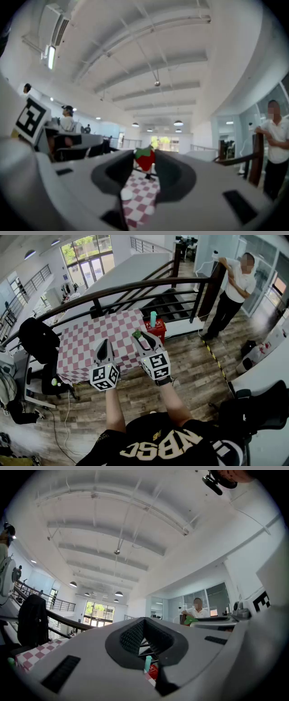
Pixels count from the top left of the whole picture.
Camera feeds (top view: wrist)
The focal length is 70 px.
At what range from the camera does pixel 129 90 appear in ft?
13.398

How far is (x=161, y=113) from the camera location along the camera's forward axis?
6.221 metres

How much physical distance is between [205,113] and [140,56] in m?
3.489

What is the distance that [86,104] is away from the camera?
372.3cm

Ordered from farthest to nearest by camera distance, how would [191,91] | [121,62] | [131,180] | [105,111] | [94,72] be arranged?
[105,111] → [191,91] → [94,72] → [121,62] → [131,180]

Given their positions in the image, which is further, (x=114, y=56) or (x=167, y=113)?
(x=167, y=113)

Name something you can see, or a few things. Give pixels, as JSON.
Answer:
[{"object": "plate", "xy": [127, 196]}, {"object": "red strawberry", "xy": [145, 158]}]

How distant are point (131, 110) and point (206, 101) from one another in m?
5.149

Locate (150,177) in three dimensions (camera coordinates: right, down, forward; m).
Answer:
(0.086, 0.878, 0.818)

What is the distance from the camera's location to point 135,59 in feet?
7.034

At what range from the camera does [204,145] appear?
9.820ft

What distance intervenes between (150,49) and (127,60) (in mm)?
899

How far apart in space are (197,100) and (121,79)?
4293 mm

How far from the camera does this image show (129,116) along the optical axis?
6721mm

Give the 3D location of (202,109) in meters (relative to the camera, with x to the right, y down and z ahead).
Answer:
(2.832, -0.276, 2.921)

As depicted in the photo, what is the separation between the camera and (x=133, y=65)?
238.6 cm

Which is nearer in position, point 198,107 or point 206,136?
point 206,136

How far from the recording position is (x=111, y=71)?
8.658 feet
